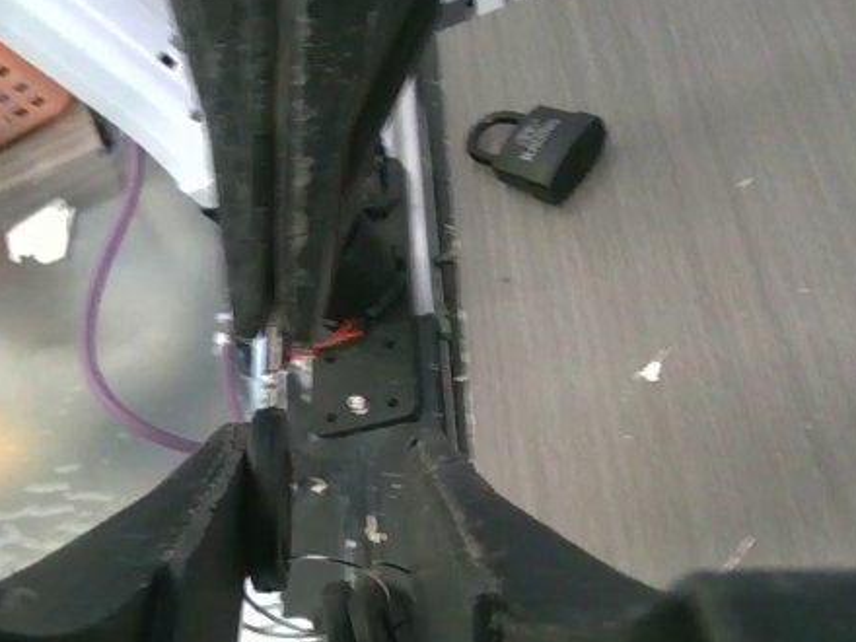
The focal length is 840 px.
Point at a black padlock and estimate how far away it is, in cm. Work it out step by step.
Location: (545, 160)
Edges: (513, 186), (551, 109)
Span in pixels = sqrt((551 - 513)^2 + (186 - 109)^2) = 86 px
True span: about 5.3 cm
Depth = focal length * true span / span in pixels = 840 * 5.3 / 86 = 51.8 cm
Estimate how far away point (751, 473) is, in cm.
38.7
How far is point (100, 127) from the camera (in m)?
0.767
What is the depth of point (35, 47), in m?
0.372
